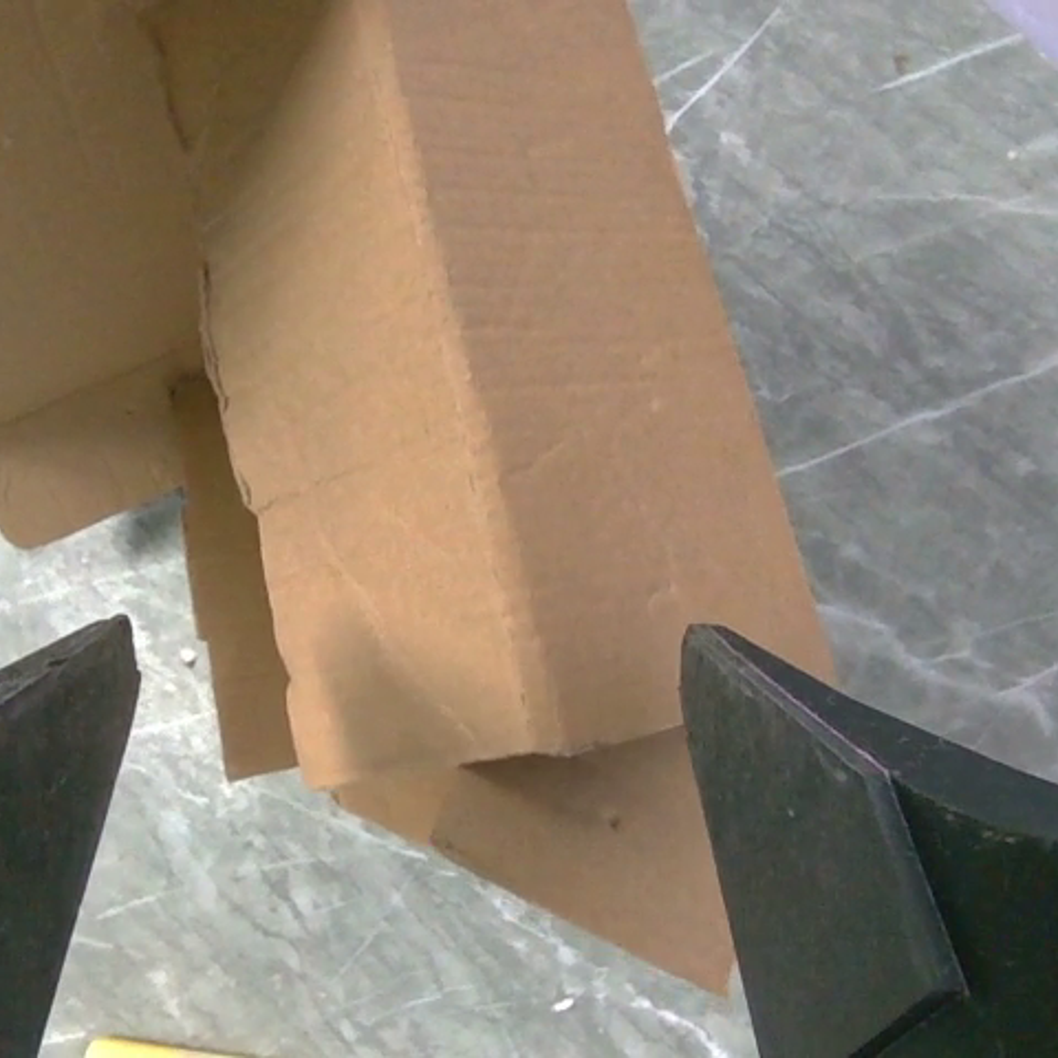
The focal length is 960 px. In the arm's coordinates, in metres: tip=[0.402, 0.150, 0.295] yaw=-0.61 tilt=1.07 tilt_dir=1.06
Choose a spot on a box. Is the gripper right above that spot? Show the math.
Box: pixel (250, 252)
Going straight down, the gripper lands at: (432, 651)
Error right in the picture: about -0.040 m
Error up in the picture: about 0.082 m
Picture right, in the arm's axes = (cos(yaw), sin(yaw)) = (cos(-0.61), sin(-0.61)) = (0.820, -0.573)
Picture up, in the arm's axes = (-sin(yaw), cos(yaw)) = (0.573, 0.820)
Move = error right * picture right + error up * picture up = -0.040 * (0.820, -0.573) + 0.082 * (0.573, 0.820) = (0.014, 0.090) m
New position = tip + move = (0.402, 0.150) + (0.014, 0.090) = (0.416, 0.240) m
Distance to move = sqrt(0.014^2 + 0.090^2) = 0.091 m
Lined up (within 0.02 m)? 0.091 >= 0.02, so no
